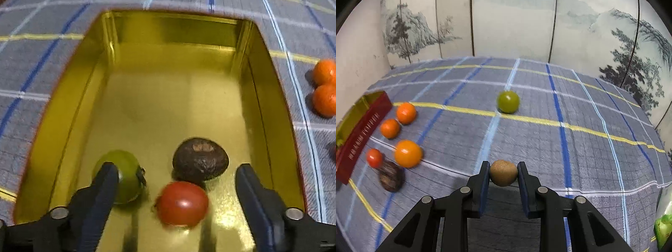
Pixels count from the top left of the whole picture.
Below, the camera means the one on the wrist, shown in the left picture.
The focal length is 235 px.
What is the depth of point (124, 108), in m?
0.217
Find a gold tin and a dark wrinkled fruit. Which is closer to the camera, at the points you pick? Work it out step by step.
Gold tin: pixel (274, 91), depth ≈ 18.5 cm
Dark wrinkled fruit: pixel (200, 159), depth ≈ 15.8 cm
Comparison: 15.8 < 18.5
Answer: dark wrinkled fruit
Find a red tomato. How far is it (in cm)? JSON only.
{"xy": [183, 203], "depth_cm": 13.8}
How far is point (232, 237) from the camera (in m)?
0.148
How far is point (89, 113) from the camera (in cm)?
21.0
